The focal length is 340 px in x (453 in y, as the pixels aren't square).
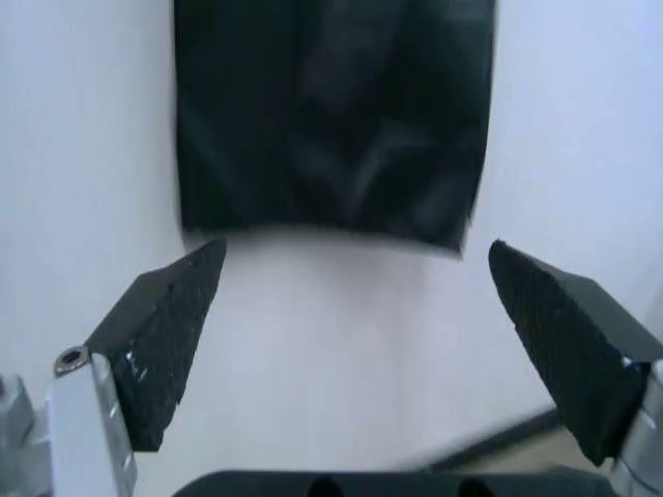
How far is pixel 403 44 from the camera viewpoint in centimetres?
31.0

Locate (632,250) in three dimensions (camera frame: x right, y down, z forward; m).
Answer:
(0.577, -0.002, 0.635)

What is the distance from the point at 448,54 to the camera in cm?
31.6

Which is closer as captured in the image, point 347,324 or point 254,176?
point 254,176

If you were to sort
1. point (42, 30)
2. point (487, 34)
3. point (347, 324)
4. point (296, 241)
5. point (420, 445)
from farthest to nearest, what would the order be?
point (420, 445), point (347, 324), point (296, 241), point (487, 34), point (42, 30)

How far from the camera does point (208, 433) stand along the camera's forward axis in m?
0.421

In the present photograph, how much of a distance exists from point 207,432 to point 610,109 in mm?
669

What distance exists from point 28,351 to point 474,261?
54.2cm

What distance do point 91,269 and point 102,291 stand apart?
19 mm

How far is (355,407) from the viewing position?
50.6cm

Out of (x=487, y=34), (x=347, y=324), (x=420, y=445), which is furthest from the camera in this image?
(x=420, y=445)

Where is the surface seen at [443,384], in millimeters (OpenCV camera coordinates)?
(194, 170, 569)

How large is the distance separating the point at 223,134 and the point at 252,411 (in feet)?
0.892

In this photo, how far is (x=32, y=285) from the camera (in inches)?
12.04

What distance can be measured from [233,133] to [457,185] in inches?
8.75

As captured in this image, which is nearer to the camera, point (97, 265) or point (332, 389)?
point (97, 265)

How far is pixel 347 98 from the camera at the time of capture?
1.048 ft

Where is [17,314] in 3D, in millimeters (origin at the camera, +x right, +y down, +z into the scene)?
(-289, 44, 308)

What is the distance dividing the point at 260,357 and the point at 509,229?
387 mm

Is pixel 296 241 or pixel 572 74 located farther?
pixel 572 74

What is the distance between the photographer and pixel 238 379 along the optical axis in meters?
0.416

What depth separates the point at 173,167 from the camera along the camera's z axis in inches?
12.63

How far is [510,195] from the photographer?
0.483m
